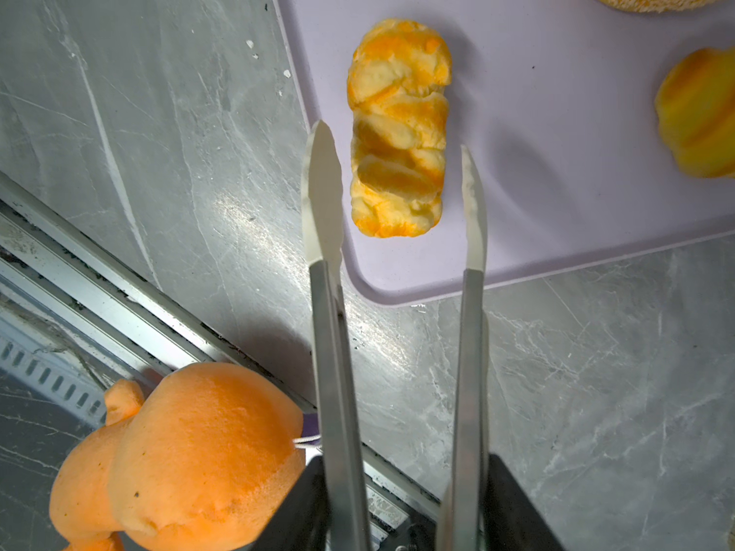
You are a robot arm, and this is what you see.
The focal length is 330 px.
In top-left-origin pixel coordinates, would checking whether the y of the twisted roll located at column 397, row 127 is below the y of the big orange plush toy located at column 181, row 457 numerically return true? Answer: yes
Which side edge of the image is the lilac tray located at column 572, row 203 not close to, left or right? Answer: left
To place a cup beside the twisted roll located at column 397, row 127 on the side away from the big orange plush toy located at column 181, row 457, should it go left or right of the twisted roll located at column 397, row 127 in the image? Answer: right
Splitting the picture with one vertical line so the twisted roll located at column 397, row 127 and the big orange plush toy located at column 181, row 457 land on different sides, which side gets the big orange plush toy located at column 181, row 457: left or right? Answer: left
